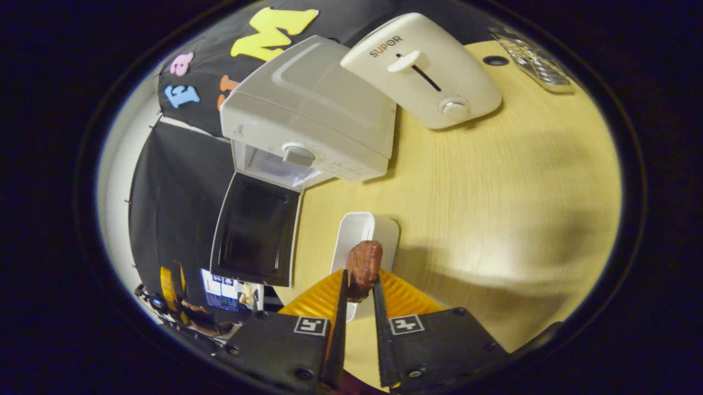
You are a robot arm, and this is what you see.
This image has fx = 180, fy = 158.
Operator: Need to know if the surface at (265, 263) is further from the camera than the surface at (441, 137).
Robot: yes
Operator: Nearer to camera: the surface at (311, 170), or the surface at (458, 92)?
Robot: surface at (458, 92)
Operator: Which one's further back, the surface at (467, 239) or the surface at (263, 148)?
Robot: surface at (263, 148)
Operator: How far away from the viewer does the surface at (409, 312) sit, in centimeters? Number only.
Robot: 7.6
Operator: Distance, the surface at (265, 263) to the surface at (409, 312), in centimeters? Number only.
Robot: 46.5
